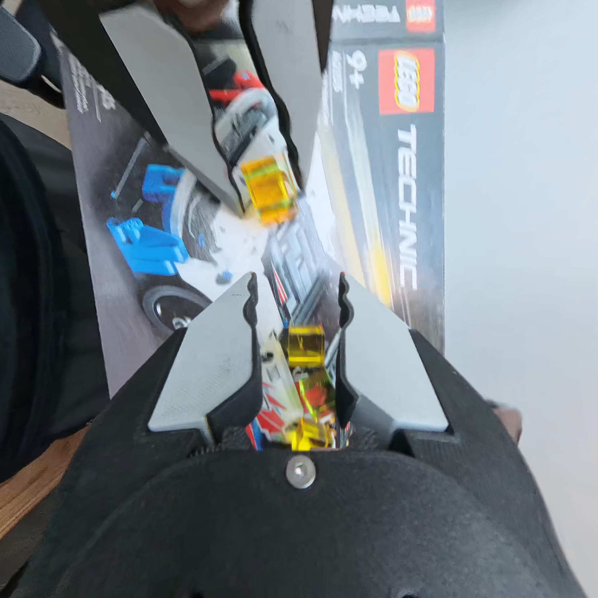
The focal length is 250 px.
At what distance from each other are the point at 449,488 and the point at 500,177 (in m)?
0.326

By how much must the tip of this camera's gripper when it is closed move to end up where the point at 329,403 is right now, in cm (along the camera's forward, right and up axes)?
(3.4, 2.3, -9.2)

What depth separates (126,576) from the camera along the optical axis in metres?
0.038

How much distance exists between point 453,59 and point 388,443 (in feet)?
1.156

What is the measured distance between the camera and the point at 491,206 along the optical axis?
0.266m

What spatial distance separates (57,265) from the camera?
0.221 meters

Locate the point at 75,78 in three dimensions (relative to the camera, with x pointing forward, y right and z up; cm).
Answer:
(16.3, -14.5, 14.4)

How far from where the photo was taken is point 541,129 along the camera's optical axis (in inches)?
10.25

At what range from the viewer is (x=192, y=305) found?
188mm

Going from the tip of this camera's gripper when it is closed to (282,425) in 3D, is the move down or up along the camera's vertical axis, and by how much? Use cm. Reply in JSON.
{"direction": "down", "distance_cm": 11.7}

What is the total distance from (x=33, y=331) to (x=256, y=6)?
26.4 cm

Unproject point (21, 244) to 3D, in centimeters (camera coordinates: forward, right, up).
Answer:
(19.4, -21.5, 4.2)

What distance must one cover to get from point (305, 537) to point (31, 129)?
0.446 m

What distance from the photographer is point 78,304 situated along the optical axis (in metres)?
0.241

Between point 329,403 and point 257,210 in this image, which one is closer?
point 257,210

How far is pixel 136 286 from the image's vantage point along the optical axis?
18.1 centimetres

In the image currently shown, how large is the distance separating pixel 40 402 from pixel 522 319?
488 mm

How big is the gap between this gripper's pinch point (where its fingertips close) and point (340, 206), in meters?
0.072

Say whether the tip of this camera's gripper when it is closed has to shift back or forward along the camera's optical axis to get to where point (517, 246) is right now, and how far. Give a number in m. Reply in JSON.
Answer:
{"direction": "forward", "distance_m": 0.120}

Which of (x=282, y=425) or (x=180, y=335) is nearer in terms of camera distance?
(x=180, y=335)

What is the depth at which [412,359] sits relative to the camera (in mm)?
80

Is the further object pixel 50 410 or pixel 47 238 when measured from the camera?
pixel 50 410

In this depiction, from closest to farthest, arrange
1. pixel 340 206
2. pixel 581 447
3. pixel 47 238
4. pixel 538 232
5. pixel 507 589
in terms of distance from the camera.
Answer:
1. pixel 507 589
2. pixel 340 206
3. pixel 47 238
4. pixel 538 232
5. pixel 581 447

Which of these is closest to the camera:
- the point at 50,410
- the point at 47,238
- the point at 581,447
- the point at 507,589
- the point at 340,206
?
the point at 507,589

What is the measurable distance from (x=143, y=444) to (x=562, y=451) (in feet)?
1.506

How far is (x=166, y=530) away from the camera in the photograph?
4.2 cm

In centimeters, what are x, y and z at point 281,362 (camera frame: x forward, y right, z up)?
(19.9, -1.4, -5.0)
